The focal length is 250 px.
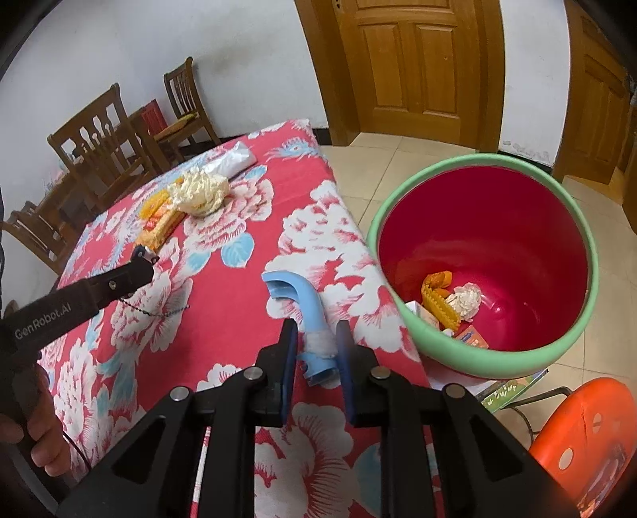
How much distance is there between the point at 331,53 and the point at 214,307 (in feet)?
4.704

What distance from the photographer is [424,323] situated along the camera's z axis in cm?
14.7

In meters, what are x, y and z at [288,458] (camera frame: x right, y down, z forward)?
(-0.015, 0.101, 0.097)

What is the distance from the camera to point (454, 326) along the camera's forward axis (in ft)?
1.015

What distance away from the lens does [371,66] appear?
104.8cm

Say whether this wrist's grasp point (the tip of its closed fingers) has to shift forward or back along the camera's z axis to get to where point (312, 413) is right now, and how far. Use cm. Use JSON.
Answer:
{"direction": "back", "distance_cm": 1.8}

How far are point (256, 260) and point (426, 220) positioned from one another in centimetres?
22.5

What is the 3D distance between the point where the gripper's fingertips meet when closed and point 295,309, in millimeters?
28

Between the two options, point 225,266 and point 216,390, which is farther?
point 225,266

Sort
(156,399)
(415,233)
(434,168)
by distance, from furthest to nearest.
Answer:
(415,233)
(434,168)
(156,399)

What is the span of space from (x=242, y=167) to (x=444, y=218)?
0.275 metres

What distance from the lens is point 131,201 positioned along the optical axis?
0.368m

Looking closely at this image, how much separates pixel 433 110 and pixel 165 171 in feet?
5.419

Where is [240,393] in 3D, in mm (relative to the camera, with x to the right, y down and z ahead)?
(-24, 41, 66)

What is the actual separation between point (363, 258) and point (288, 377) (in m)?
0.102

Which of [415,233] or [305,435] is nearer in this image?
[305,435]

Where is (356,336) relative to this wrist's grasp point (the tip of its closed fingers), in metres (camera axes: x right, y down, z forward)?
(0.021, 0.004, 0.003)

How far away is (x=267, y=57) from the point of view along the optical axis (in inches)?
41.46

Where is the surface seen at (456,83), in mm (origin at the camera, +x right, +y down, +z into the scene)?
(758, -975, 890)

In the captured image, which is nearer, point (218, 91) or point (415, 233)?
point (415, 233)

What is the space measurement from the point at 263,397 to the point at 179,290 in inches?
6.08

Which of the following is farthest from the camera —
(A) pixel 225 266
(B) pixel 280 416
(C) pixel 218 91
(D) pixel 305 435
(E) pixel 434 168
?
(C) pixel 218 91

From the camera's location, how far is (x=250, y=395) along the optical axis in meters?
0.070

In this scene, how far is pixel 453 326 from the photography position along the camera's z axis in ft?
1.021

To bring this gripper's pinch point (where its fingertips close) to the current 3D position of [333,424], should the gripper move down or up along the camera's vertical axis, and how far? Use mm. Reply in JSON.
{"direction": "down", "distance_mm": 45}

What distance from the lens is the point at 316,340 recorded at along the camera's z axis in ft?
0.367

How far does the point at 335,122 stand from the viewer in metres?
1.274
